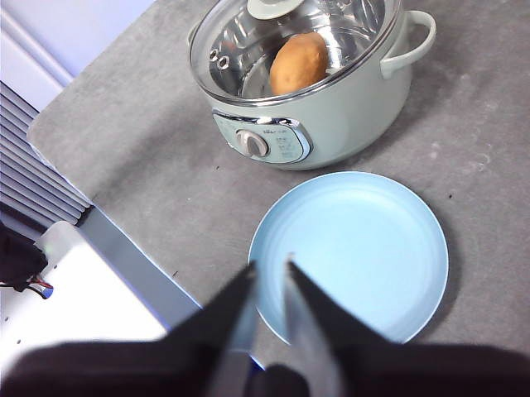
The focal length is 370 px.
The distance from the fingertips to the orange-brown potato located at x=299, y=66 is 344 millimeters.
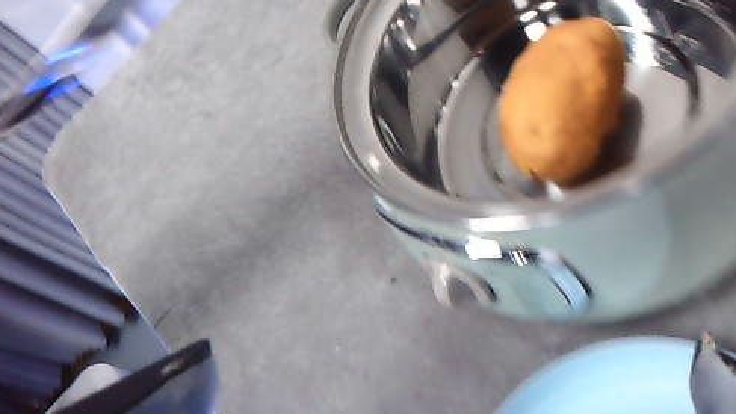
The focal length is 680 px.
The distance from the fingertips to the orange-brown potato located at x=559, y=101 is 245 millimeters.
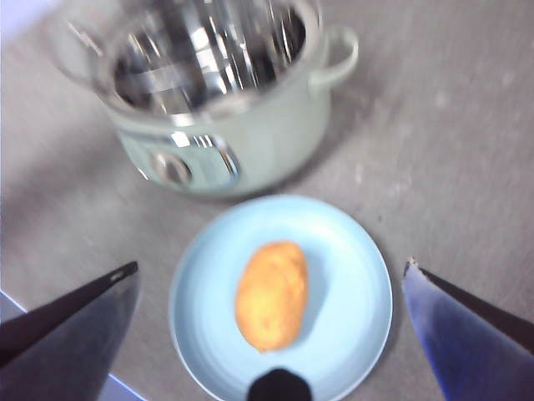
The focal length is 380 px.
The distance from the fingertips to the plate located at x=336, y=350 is 225 millimeters.
